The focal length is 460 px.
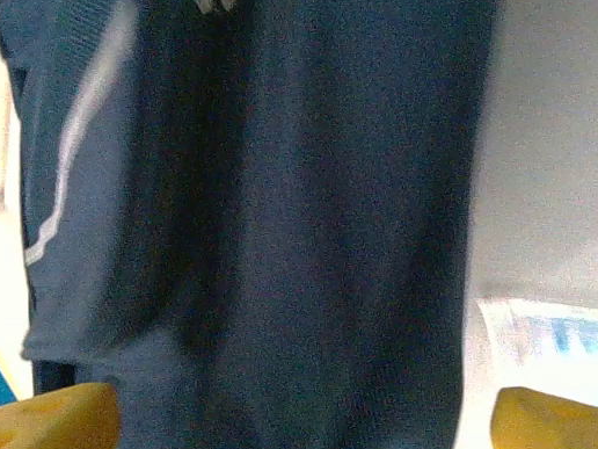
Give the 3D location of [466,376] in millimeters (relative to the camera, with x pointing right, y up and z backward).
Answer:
(86, -78, -230)

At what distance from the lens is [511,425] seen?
8.5 centimetres

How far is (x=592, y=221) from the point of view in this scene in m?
0.16

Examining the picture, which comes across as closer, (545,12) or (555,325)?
(545,12)

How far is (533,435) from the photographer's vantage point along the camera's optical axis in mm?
77

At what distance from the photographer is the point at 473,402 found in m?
0.23

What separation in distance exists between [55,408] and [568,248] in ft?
0.57

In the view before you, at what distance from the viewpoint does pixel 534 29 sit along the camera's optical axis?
15.3 centimetres

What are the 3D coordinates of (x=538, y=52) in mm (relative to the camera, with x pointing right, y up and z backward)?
(81, 58, -155)

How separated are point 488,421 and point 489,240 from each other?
0.340 feet

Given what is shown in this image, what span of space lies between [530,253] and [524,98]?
0.202 feet

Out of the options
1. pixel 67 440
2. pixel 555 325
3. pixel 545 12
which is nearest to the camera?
pixel 67 440

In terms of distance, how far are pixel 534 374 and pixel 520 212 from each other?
0.255ft

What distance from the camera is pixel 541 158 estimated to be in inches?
6.57

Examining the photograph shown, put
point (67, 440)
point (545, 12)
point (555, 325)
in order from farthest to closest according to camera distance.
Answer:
point (555, 325) > point (545, 12) > point (67, 440)

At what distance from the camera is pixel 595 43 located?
14.3 cm

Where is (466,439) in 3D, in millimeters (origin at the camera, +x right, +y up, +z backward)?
(93, -119, -246)

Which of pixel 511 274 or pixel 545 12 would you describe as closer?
pixel 545 12

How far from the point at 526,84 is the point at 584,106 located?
0.02 m

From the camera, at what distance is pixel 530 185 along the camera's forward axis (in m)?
0.17

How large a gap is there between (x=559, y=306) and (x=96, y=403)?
6.87 inches

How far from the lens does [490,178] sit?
182mm
